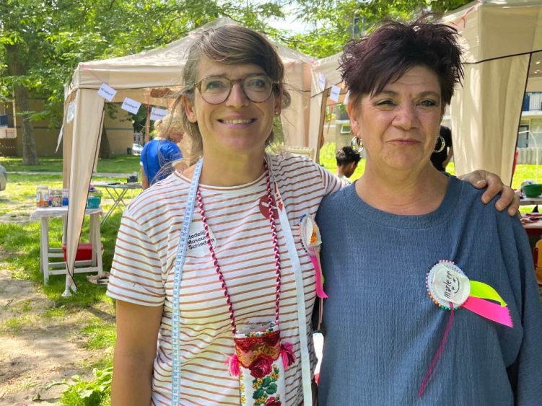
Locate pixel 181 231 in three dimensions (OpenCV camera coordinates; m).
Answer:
(-0.24, 0.08, 1.42)

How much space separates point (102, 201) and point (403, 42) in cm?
1384

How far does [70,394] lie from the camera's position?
370cm

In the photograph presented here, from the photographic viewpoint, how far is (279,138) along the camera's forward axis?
1.89m

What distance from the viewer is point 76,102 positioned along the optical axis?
6060 millimetres

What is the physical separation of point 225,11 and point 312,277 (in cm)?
1082

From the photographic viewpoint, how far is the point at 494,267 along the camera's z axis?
135 cm

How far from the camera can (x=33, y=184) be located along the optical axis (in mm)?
17961

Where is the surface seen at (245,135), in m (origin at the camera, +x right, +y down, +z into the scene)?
(-0.07, -0.19, 1.49)

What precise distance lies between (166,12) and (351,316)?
37.2ft

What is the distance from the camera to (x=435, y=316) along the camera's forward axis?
4.33 ft

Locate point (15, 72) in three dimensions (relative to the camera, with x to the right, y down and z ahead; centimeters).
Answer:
(-1179, -602, 2427)

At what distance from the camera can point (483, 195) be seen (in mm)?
1417

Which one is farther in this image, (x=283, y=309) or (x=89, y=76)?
(x=89, y=76)

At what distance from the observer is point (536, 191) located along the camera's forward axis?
24.0ft

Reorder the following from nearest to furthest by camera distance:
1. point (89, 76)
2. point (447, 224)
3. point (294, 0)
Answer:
point (447, 224), point (89, 76), point (294, 0)

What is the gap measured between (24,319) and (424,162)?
523cm

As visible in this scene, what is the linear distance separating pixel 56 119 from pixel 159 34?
1406 cm

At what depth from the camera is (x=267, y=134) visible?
5.11ft

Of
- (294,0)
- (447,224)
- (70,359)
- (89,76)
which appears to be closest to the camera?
(447,224)

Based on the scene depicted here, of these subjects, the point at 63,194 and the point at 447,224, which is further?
the point at 63,194

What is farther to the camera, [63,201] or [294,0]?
[294,0]

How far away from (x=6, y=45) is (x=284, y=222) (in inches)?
1008
